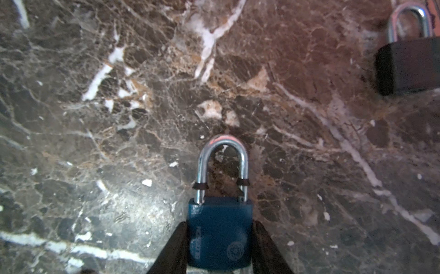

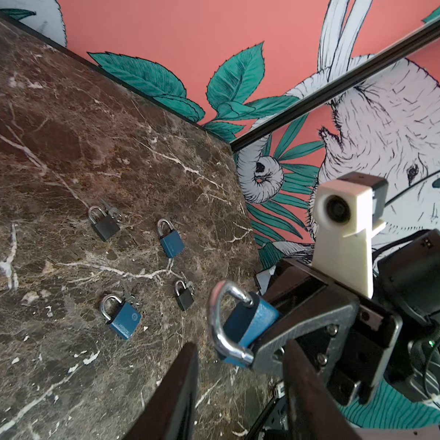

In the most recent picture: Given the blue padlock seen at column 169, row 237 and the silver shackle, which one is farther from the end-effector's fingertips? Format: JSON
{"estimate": "blue padlock"}

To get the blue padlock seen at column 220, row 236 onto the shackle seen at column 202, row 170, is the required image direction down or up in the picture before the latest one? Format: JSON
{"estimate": "up"}

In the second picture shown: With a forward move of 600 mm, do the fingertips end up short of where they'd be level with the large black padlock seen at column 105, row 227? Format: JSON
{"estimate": false}

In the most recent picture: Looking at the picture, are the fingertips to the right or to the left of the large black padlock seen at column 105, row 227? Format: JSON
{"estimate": "right"}

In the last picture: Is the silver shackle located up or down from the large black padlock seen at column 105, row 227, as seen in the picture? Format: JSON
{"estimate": "down"}

